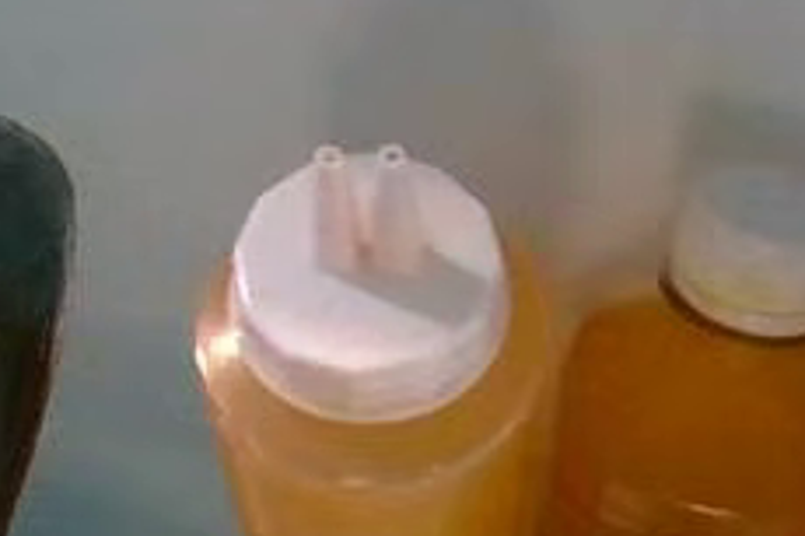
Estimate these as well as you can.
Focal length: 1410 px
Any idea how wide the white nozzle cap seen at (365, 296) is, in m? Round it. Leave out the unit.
0.04
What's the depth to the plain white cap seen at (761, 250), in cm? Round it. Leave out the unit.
22
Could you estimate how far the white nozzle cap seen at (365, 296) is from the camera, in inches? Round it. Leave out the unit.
8
